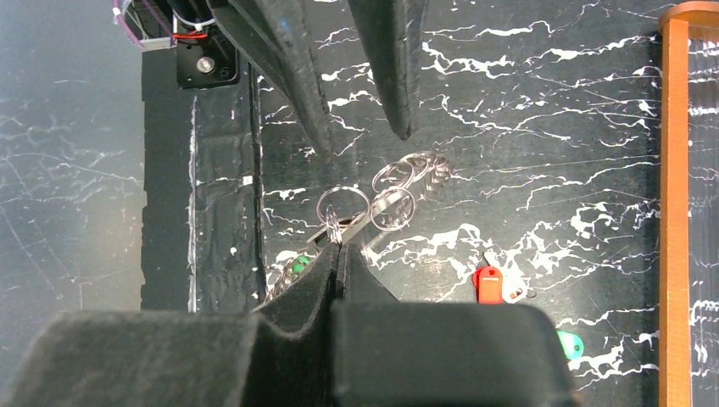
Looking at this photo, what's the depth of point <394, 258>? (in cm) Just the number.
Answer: 36.3
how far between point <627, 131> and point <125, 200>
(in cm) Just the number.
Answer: 53.5
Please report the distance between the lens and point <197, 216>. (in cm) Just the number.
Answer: 38.1
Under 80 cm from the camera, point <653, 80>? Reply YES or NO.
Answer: YES
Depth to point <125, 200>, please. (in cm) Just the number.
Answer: 38.8
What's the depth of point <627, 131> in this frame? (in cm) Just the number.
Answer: 38.2
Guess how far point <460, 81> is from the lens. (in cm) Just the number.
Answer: 40.1
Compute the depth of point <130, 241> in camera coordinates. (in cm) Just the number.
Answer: 37.8
